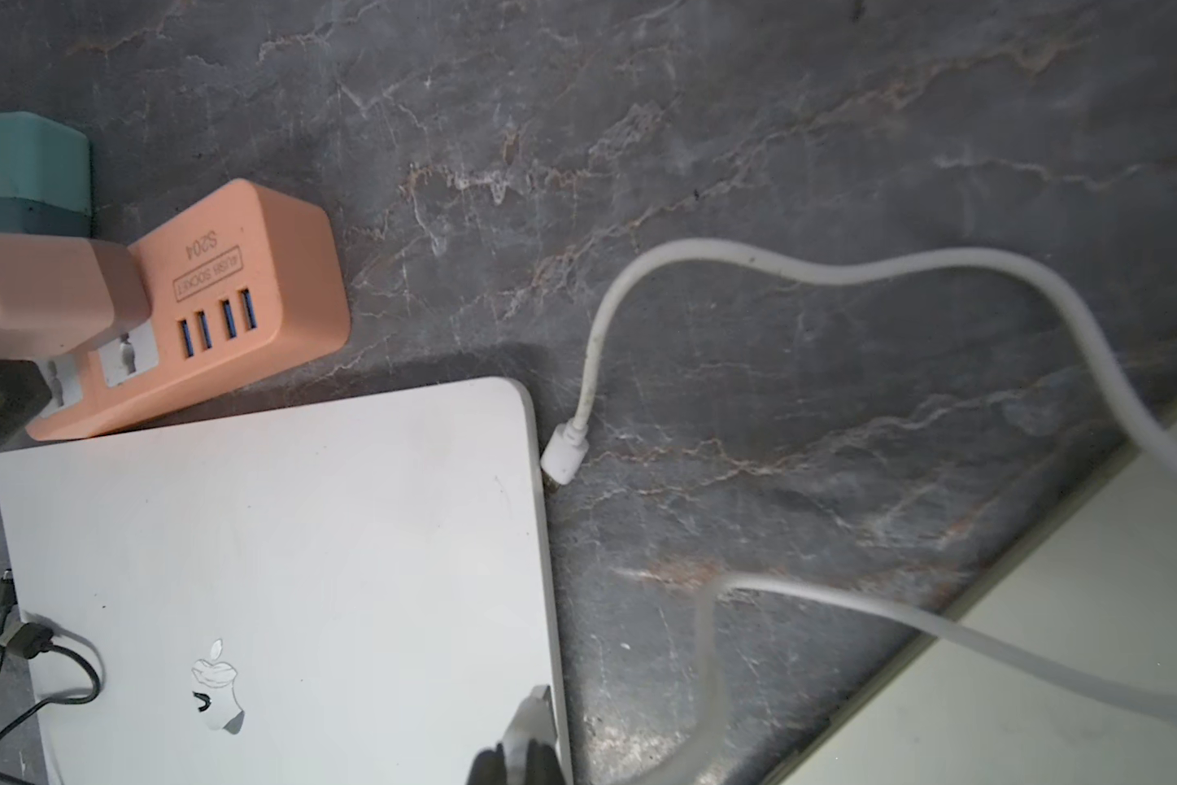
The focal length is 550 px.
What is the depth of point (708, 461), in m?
0.150
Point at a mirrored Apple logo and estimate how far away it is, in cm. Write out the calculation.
Position in the image: (223, 713)
Edge pixels: (209, 654), (223, 730)
Size in the image = sqrt((223 - 209)^2 + (730 - 654)^2) = 77 px
Physical size ≈ 3.1 cm
Distance = focal length * physical size / size in the image = 550 * 3.1 / 77 = 22.1 cm
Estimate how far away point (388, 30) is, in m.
0.176
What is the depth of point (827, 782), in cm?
13.5
